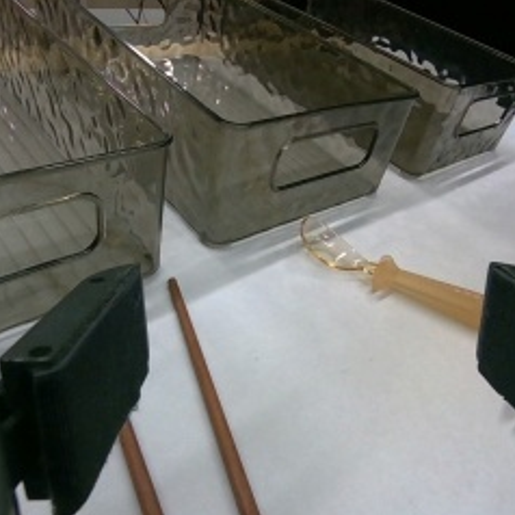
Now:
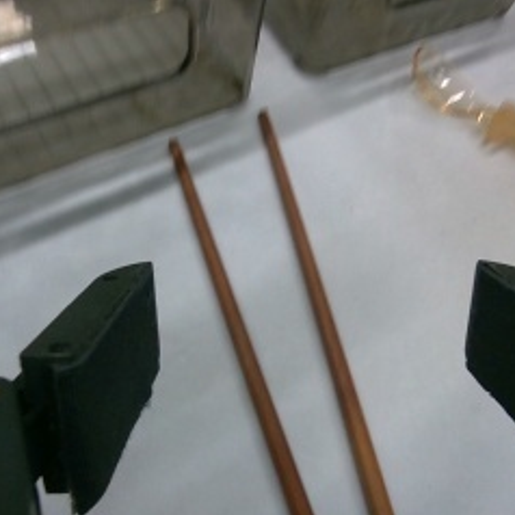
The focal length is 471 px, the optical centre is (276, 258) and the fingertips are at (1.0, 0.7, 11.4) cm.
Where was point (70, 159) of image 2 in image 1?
out of view
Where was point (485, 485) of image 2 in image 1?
out of view
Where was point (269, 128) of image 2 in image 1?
[177, 293]
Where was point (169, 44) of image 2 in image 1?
[83, 227]
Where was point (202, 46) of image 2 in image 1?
[110, 227]
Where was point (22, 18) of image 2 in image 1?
out of view
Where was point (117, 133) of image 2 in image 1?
[33, 307]
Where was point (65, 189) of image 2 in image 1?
out of view
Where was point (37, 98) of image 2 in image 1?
out of view
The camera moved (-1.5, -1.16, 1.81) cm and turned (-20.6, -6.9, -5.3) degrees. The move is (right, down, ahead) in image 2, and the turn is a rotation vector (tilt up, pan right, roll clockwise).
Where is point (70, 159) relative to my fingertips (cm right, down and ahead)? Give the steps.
Same point in image 1: out of view, so can't triangulate
Estimated depth ≈ 18.0 cm
Right of the camera = (x − centre x) × depth / focal length = (70 − 276) × 18.0 / 471 = -7.9 cm
Down from the camera = (y − centre y) × depth / focal length = (159 − 258) × 18.0 / 471 = -3.8 cm
From the fingertips = (right, down, depth) − fingertips = (-7.9, -3.8, 18.0) − (1.0, 0.7, 11.4) = (-8.9, -4.5, 6.6) cm
Would closing now pinch that exact spot? no
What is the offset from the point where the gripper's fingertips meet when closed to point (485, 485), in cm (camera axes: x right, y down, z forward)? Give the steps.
Same point in image 1: out of view, so can't triangulate
Estimated depth ≈ 15.7 cm
Right of the camera = (x − centre x) × depth / focal length = (485 − 276) × 15.7 / 471 = 7.0 cm
Down from the camera = (y − centre y) × depth / focal length = (485 − 258) × 15.7 / 471 = 7.6 cm
From the fingertips = (right, down, depth) − fingertips = (7.0, 7.6, 15.7) − (1.0, 0.7, 11.4) = (6.0, 6.9, 4.3) cm
Would closing now pinch that exact spot? no
